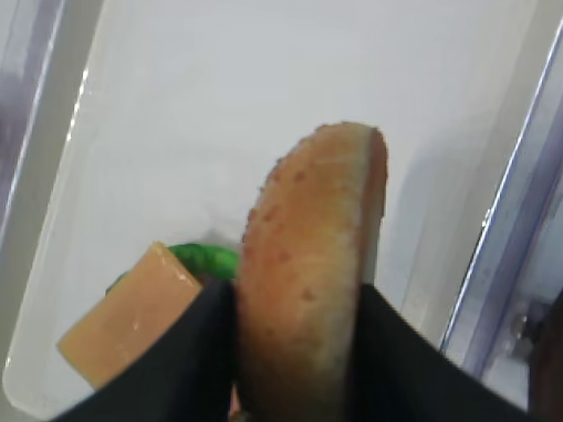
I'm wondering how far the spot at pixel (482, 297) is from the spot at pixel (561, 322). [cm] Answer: 4.5 centimetres or so.
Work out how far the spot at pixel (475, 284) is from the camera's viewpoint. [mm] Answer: 289 millimetres.
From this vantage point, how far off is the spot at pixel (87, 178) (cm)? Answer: Around 33.0 centimetres.
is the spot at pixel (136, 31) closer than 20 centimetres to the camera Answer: No
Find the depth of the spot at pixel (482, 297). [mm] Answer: About 290 millimetres from the camera.
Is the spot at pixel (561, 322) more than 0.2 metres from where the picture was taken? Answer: Yes
